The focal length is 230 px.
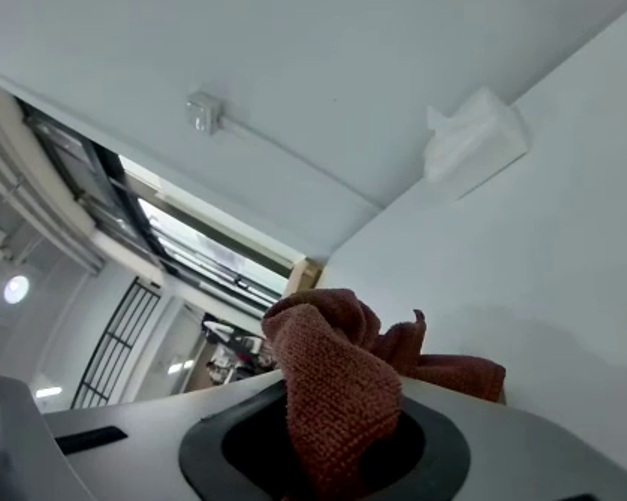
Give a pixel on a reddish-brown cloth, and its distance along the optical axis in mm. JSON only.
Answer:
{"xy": [335, 379], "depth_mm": 71}

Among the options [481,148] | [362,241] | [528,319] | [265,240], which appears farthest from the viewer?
[265,240]

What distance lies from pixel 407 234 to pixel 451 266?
5.02 inches

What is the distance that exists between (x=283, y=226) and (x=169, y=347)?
4.64m

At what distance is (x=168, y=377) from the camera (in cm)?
381.4

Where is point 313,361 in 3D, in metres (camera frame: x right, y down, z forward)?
(0.000, 0.039, 0.076)

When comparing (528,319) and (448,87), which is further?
(448,87)

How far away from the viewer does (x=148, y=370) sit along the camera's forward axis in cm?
364.4

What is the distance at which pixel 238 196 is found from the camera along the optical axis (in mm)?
706

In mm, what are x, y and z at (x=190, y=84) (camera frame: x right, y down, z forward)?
(-295, -395, 440)

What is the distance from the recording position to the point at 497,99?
16.4 cm

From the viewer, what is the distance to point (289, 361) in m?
0.08

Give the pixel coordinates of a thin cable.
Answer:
(297, 159)

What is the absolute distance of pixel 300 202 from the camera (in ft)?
2.08

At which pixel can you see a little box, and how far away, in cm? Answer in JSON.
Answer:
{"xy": [202, 112], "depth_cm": 47.1}

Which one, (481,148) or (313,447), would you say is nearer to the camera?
(313,447)

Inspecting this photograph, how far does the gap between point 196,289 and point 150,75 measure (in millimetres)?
3712

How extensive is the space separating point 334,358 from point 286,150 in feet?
1.71

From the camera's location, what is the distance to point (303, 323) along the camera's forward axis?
0.297 feet

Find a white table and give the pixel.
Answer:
(620, 238)

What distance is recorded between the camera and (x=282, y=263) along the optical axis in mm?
1745
